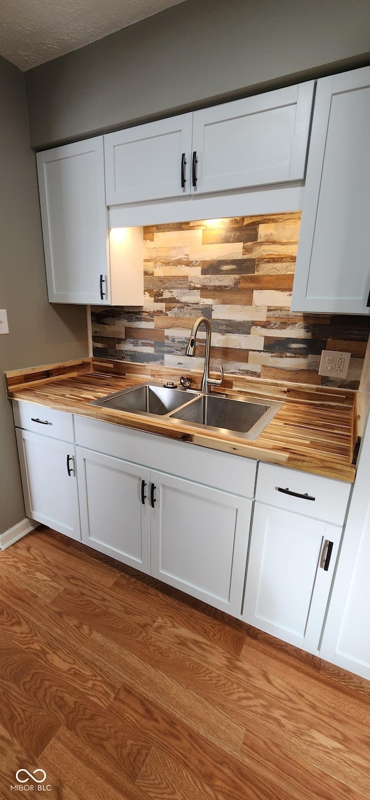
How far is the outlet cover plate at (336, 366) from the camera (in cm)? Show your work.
Edge pixels: (319, 362), (349, 367)
Real size ≈ 13.9 cm
Size in pixels = √((349 − 319)² + (367 − 362)²) = 30 px
Focal length ≈ 330 px
Depth = focal length × real size ÷ size in pixels = 330 × 13.9 ÷ 30 = 152.9 cm
